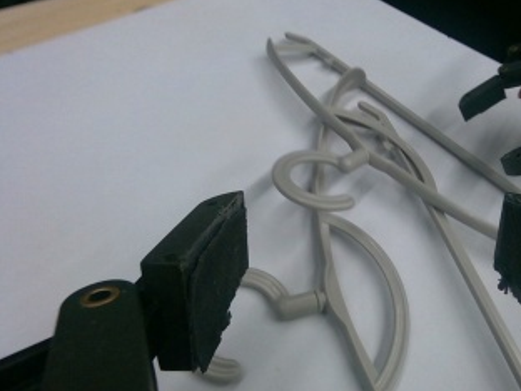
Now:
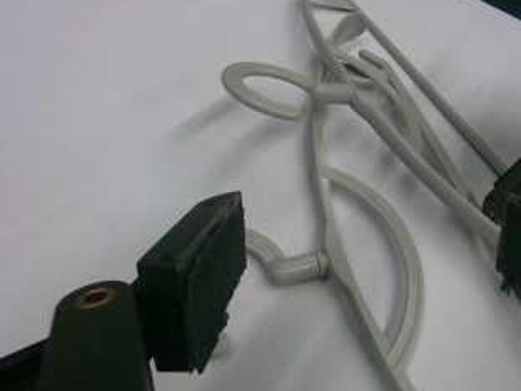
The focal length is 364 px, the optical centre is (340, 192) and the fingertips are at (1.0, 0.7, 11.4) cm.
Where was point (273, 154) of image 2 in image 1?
[279, 201]
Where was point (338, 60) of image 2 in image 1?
[336, 118]
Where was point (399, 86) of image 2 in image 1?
[395, 130]
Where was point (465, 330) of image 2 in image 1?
[444, 360]
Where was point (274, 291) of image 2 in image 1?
[279, 324]
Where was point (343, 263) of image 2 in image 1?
[338, 298]
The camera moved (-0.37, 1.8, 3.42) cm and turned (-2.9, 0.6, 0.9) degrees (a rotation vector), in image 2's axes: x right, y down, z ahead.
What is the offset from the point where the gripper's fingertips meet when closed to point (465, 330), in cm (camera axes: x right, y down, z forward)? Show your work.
Same point in image 1: (444, 360)
Lens distortion: small
Corrected for the turn = (444, 360) rotated by (2.9, -0.6, -0.9) degrees = (440, 336)
Shift in x = 440 − 465 = -25 px
Pixels from centre = 440 − 340 = 100 px
Depth = (focal length × move right − pixels from centre × move ahead) ÷ shift = (364 × (-0.37) − 100 × 3.42) ÷ (-25) = (-134.68 − 342) ÷ (-25) = -476.68 ÷ (-25) = 19.1 cm
Right of the camera = (x − centre x) × depth ÷ focal length = (465 − 340) × 19.1 ÷ 364 = 6.6 cm
Down from the camera = (y − centre y) × depth ÷ focal length = (330 − 192) × 19.1 ÷ 364 = 7.2 cm
From the fingertips = (right, down, depth) − fingertips = (6.6, 7.2, 19.1) − (1.0, 0.7, 11.4) = (5.6, 6.5, 7.7) cm
Would the fingertips close on that exact spot? no
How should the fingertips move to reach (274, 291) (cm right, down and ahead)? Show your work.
Same point in image 1: (279, 324)
Lens distortion: small
Corrected for the turn = (279, 324) rotated by (2.9, -0.6, -0.9) degrees = (278, 305)
Shift in y = 305 − 291 = 14 px
Pixels from centre = 305 − 192 = 113 px
Depth = (focal length × move down − pixels from centre × move ahead) ÷ shift = (364 × 1.8 − 113 × 3.42) ÷ 14 = (655.2 − 386.46) ÷ 14 = 268.74 ÷ 14 = 19.2 cm
Right of the camera = (x − centre x) × depth ÷ focal length = (274 − 340) × 19.2 ÷ 364 = -3.5 cm
Down from the camera = (y − centre y) × depth ÷ focal length = (291 − 192) × 19.2 ÷ 364 = 5.2 cm
From the fingertips = (right, down, depth) − fingertips = (-3.5, 5.2, 19.2) − (1.0, 0.7, 11.4) = (-4.5, 4.5, 7.8) cm
Would the fingertips close on that exact spot? no
